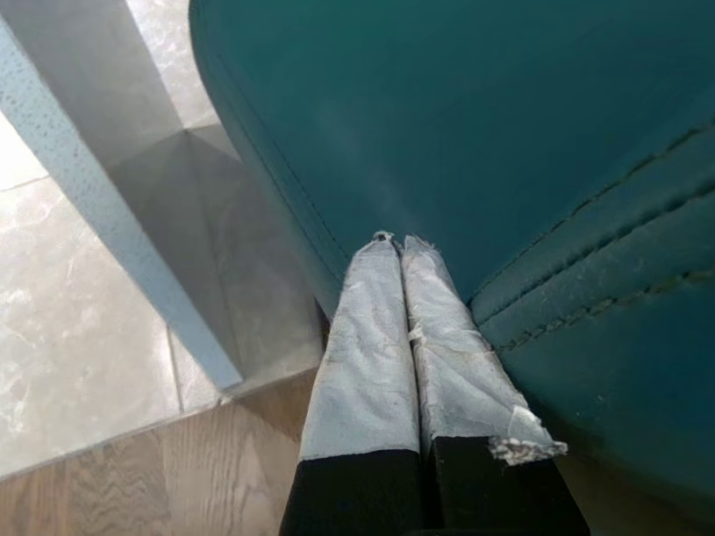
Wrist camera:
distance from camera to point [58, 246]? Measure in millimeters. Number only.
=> 1077
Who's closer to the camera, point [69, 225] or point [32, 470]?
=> point [32, 470]
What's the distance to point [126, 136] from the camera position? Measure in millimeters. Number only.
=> 607
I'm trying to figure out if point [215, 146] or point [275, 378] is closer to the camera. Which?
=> point [275, 378]
